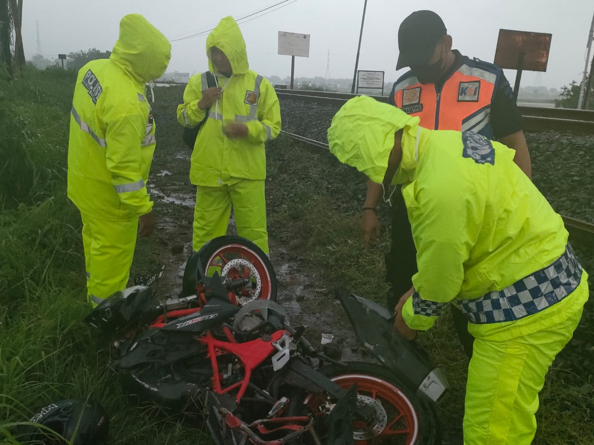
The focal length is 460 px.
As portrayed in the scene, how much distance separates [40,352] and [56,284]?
114 cm

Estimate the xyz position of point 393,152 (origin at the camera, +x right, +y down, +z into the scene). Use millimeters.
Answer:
(365, -265, 1719)

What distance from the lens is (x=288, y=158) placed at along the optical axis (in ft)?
29.1

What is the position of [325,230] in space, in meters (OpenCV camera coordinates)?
(0.35, 0.09, 5.53)

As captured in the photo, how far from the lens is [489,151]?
175 cm

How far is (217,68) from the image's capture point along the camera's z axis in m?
3.84

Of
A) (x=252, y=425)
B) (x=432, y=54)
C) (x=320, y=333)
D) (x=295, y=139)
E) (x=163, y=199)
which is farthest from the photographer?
(x=295, y=139)

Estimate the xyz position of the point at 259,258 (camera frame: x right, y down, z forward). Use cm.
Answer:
(-29, 28, 373)

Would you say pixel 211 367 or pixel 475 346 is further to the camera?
pixel 211 367

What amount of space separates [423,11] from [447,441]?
97.2 inches

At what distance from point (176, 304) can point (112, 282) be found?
87 cm

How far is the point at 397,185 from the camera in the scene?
2.79 m

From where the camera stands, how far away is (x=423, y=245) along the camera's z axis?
169 centimetres

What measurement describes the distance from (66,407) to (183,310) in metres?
0.76

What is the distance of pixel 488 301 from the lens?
1.80m

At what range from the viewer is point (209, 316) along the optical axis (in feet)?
7.99

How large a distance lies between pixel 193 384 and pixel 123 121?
1.65 meters

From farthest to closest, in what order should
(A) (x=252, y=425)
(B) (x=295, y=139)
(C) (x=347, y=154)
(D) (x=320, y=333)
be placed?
(B) (x=295, y=139)
(D) (x=320, y=333)
(A) (x=252, y=425)
(C) (x=347, y=154)

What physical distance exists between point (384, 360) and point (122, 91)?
2279mm

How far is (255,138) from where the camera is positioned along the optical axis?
389cm

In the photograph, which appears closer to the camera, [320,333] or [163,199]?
[320,333]

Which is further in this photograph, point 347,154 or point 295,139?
point 295,139

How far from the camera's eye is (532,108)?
8.54 meters
